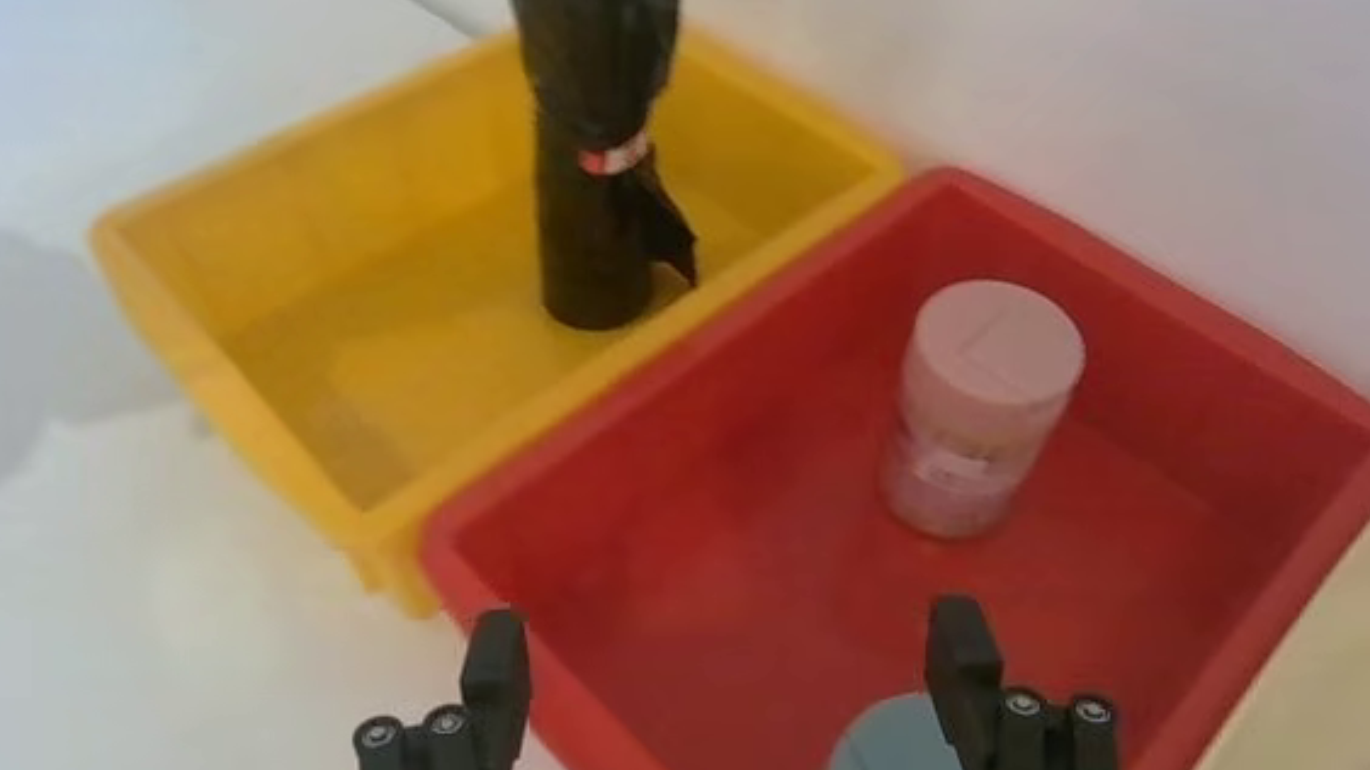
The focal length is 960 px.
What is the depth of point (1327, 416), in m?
0.290
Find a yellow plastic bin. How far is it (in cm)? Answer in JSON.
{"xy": [372, 367], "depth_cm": 37.6}
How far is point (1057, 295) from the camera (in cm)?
33.7
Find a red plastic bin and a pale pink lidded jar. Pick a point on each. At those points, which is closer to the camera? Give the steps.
Red plastic bin: pixel (710, 572), depth: about 32.4 cm
Pale pink lidded jar: pixel (977, 416), depth: about 27.6 cm
Comparison: 27.6 < 32.4
Answer: pale pink lidded jar
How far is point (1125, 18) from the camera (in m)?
0.293
